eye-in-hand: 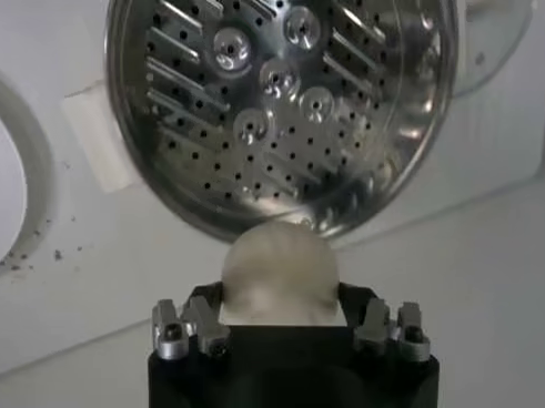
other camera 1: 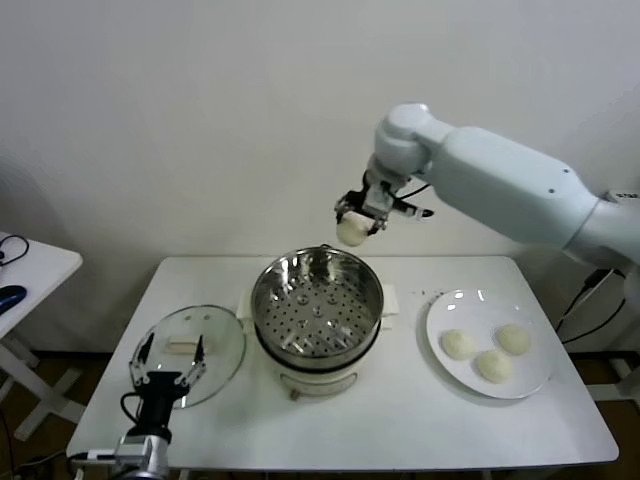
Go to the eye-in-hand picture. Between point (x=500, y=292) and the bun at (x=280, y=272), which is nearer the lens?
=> the bun at (x=280, y=272)
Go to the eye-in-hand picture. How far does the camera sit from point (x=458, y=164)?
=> 0.653 m
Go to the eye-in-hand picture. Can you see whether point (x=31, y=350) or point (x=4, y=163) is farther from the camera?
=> point (x=31, y=350)
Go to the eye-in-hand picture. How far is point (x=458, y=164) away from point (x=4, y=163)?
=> 0.690 m
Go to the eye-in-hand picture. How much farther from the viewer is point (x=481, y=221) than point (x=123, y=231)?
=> 0.117 m
